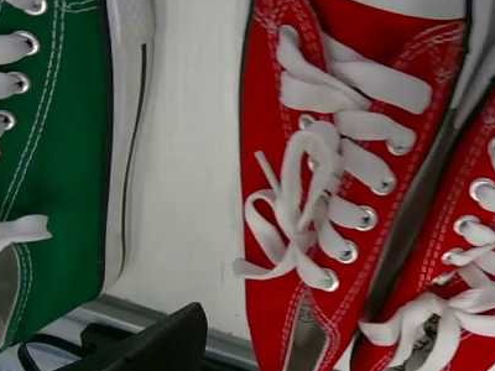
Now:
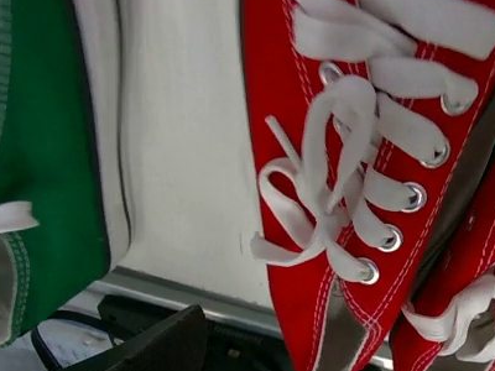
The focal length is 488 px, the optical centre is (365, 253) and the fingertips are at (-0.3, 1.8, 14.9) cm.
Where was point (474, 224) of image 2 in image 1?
[417, 246]
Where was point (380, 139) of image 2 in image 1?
[342, 172]
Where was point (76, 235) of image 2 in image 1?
[77, 255]
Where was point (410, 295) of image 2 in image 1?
[367, 315]
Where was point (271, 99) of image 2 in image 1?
[261, 138]
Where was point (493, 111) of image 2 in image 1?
[431, 158]
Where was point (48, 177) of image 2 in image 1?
[65, 198]
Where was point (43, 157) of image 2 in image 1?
[63, 182]
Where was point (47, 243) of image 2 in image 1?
[52, 259]
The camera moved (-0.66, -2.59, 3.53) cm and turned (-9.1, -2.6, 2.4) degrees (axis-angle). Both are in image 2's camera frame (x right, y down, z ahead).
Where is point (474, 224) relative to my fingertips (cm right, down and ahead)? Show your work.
Same point in image 1: (417, 246)
Lens distortion: small
With the camera's turn undone = (417, 246) rotated by (9.1, 2.6, -2.4) degrees = (439, 165)
Shift in y = 165 − 224 = -59 px
Pixels from centre = 165 − 253 = -88 px
Depth = (focal length × move down − pixels from centre × move ahead) ÷ shift = (488 × (-2.59) − (-88) × 3.53) ÷ (-59) = (-1263.92 − (-310.64)) ÷ (-59) = -953.28 ÷ (-59) = 16.2 cm
Right of the camera = (x − centre x) × depth ÷ focal length = (474 − 365) × 16.2 ÷ 488 = 3.6 cm
Down from the camera = (y − centre y) × depth ÷ focal length = (224 − 253) × 16.2 ÷ 488 = -1.0 cm
From the fingertips = (right, down, depth) − fingertips = (3.6, -1.0, 16.2) − (-0.3, 1.8, 14.9) = (3.9, -2.8, 1.3) cm
If I closed now, would that point be between the fingertips? no
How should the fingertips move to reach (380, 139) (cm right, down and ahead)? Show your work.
Same point in image 1: (342, 172)
Lens distortion: small
With the camera's turn undone = (342, 172) rotated by (9.1, 2.6, -2.4) degrees = (359, 90)
Shift in y = 90 − 139 = -49 px
Pixels from centre = 90 − 253 = -163 px
Depth = (focal length × move down − pixels from centre × move ahead) ÷ shift = (488 × (-2.59) − (-163) × 3.53) ÷ (-49) = (-1263.92 − (-575.39)) ÷ (-49) = -688.53 ÷ (-49) = 14.1 cm
Right of the camera = (x − centre x) × depth ÷ focal length = (380 − 365) × 14.1 ÷ 488 = 0.4 cm
Down from the camera = (y − centre y) × depth ÷ focal length = (139 − 253) × 14.1 ÷ 488 = -3.3 cm
From the fingertips = (right, down, depth) − fingertips = (0.4, -3.3, 14.1) − (-0.3, 1.8, 14.9) = (0.7, -5.1, -0.8) cm
If I closed now, would that point be between the fingertips? no
